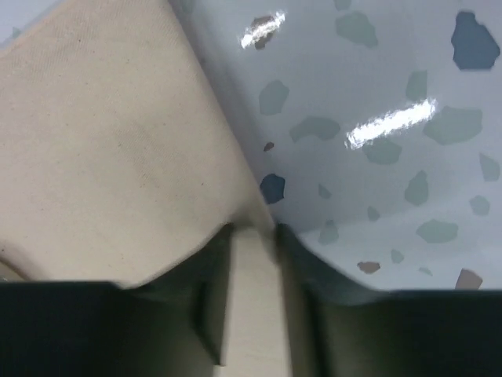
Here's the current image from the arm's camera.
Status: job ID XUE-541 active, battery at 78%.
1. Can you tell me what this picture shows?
A blurry dark gripper is over the edge of a beige cloth lying on a glossy grey surface with irregular speckles.
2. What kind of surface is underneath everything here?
A shiny, pale grey speckled surface.
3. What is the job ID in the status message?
XUE-541
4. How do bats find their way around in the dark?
Many bats use echolocation, making calls and listening for the echoes.
5. 1 centimeter forward along the gripper axis — would that still leave it short of the cloth @ (102, 157)? Reply YES or NO.
YES
6. Is the cloth @ (102, 157) on the left or right of the gripper as seen in the photo?
left
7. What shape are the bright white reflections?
They are narrow, elongated streaks.
